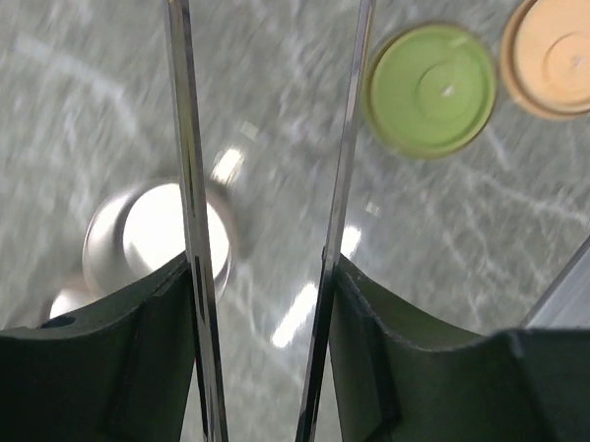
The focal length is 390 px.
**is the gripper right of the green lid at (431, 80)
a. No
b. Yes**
a

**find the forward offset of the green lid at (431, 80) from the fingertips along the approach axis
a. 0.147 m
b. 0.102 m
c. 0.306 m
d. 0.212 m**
d

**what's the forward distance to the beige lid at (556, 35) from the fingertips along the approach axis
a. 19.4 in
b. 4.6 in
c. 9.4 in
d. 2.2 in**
c

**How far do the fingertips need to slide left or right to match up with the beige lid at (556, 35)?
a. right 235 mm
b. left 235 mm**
a

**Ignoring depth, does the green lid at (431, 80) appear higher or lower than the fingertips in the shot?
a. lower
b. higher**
b

